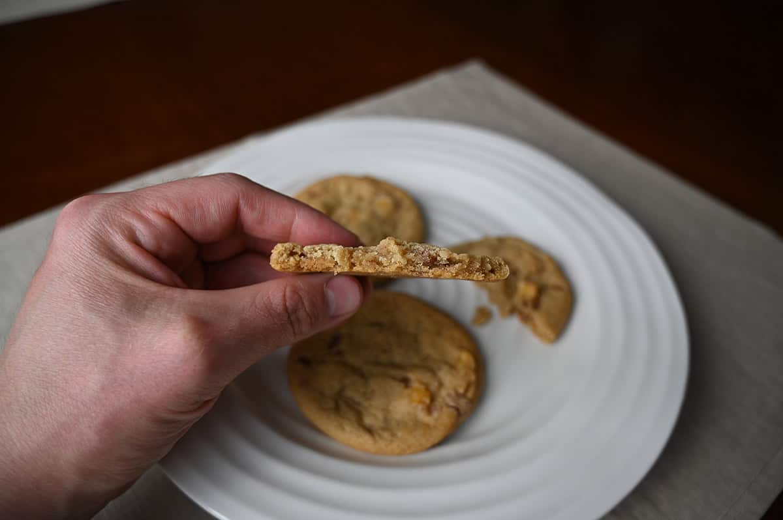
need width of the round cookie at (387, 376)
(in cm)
Around 8.9 cm.
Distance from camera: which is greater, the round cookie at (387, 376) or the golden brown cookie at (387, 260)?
The round cookie.
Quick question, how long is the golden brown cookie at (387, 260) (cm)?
Around 8.4 cm.
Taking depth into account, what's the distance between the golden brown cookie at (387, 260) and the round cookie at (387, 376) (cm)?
Around 9.9 cm.
